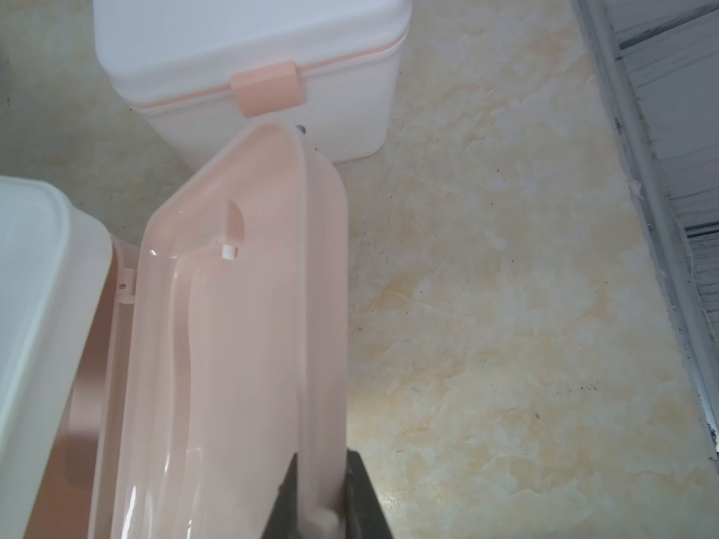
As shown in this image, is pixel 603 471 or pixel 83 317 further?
pixel 603 471

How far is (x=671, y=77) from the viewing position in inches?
13.45

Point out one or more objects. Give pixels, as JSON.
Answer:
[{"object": "pink lid", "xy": [237, 350]}]

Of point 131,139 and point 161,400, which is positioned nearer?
point 161,400

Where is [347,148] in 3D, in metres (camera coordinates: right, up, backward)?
(-0.014, 0.114, -0.314)

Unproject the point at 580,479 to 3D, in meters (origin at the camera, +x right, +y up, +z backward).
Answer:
(0.194, -0.174, -0.283)

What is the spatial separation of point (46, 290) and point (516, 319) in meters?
0.345

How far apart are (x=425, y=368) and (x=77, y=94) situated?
0.509m

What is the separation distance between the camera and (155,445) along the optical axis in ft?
0.512

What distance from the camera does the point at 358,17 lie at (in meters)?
0.190

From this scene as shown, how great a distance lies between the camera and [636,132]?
1.161 ft

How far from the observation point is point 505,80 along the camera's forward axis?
1.187 feet

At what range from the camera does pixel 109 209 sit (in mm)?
321

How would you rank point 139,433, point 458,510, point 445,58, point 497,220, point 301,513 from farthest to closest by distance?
point 445,58, point 497,220, point 458,510, point 139,433, point 301,513

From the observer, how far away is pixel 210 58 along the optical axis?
0.188m

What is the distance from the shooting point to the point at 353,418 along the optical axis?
28.5cm

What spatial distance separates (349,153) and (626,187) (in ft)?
0.933

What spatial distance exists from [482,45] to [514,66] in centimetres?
4.2
